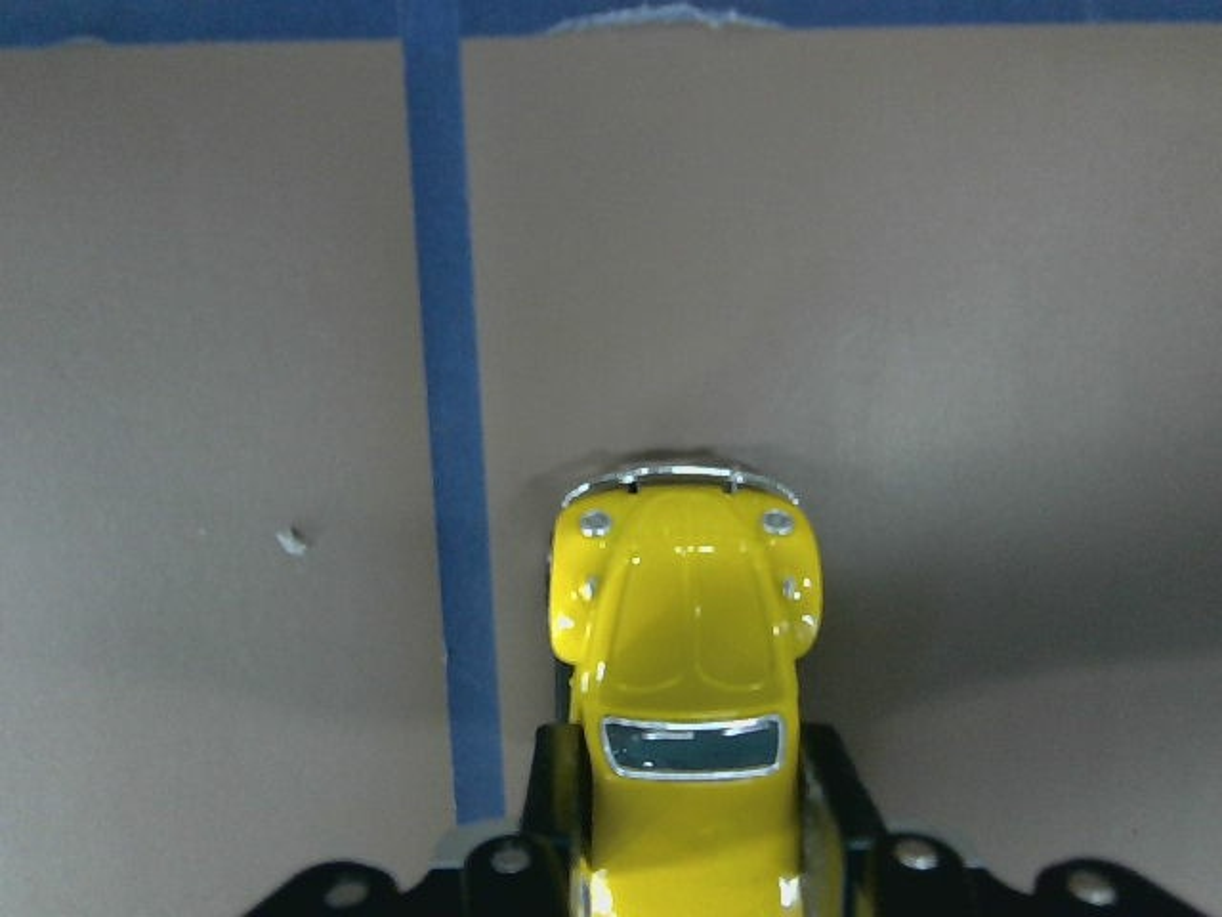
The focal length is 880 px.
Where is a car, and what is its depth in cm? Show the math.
Position in the image: (684, 583)
Edge pixels: (569, 689), (797, 689)
Size in pixels = 797 - 569 = 228 px
Actual size ≈ 3.8 cm
Distance = focal length * actual size / size in pixels = 880 * 3.8 / 228 = 14.7 cm
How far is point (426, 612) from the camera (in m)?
0.175
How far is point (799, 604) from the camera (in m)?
0.154
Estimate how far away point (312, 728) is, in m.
0.177
